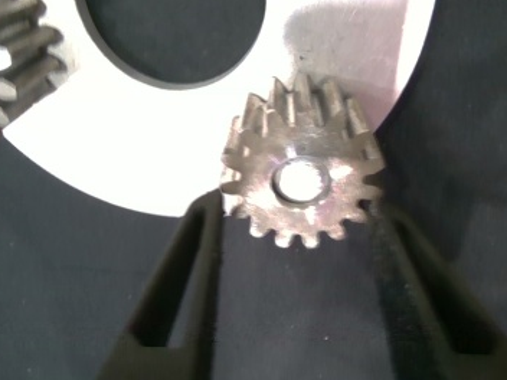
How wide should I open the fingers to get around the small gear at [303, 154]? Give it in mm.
~40 mm.
